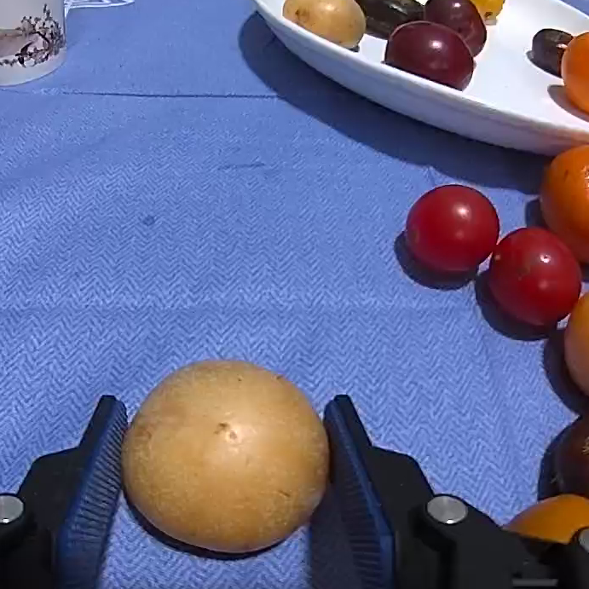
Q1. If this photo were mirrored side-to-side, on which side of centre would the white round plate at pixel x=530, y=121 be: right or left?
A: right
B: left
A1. B: left

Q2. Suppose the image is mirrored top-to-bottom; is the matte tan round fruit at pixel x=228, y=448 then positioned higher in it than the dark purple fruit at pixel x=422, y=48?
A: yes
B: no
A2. A: yes

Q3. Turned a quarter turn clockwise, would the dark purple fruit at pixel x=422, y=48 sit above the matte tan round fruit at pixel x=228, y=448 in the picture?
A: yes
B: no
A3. B: no

